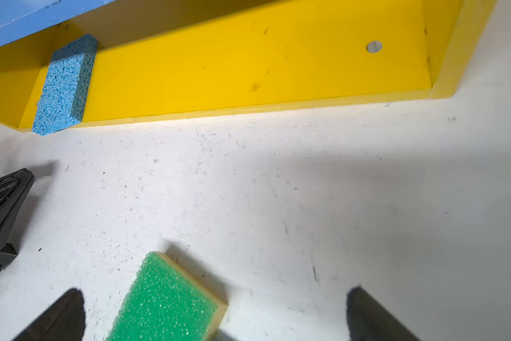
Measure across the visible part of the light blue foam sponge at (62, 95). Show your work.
Actual size ≈ 12.3 cm
Endpoints: (55, 131), (75, 40)
Size in the image = √((75 − 55)² + (131 − 40)²) = 93 px
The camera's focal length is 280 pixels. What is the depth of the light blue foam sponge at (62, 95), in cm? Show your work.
Distance from the camera = focal length × actual size ÷ size in the image = 280 × 12.3 ÷ 93 = 37.0 cm
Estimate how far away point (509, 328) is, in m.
0.13
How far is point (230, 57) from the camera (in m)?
0.26
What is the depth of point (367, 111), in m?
0.19
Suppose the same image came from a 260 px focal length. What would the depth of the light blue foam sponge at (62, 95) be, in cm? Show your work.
Distance from the camera = focal length × actual size ÷ size in the image = 260 × 12.3 ÷ 93 = 34.4 cm
